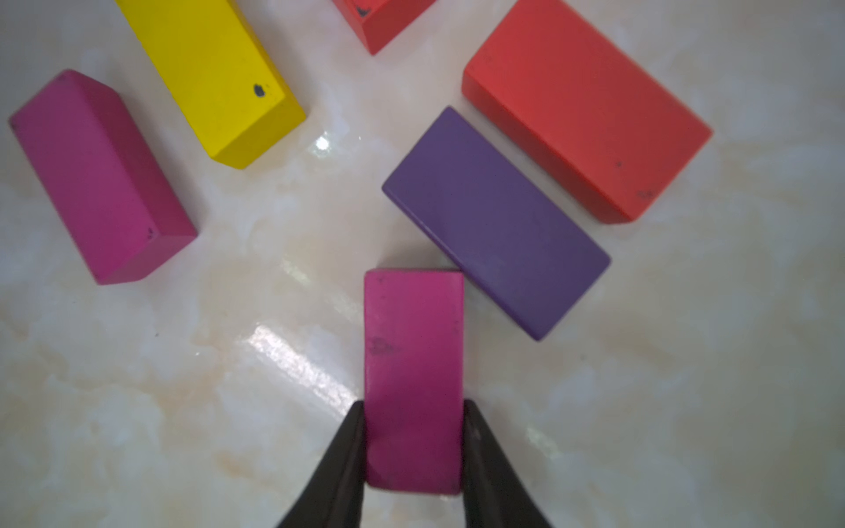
Measured side to side, is the purple brick at (523,251) larger than 6.7 cm?
[1] No [2] Yes
[1]
Find the depth of the purple brick at (523,251).
[1] 17.6 cm [2] 3.7 cm [3] 38.4 cm [4] 8.1 cm
[4]
Along its longest axis, how long is the purple brick at (523,251)?
[1] 5.9 cm [2] 14.7 cm [3] 9.3 cm
[1]
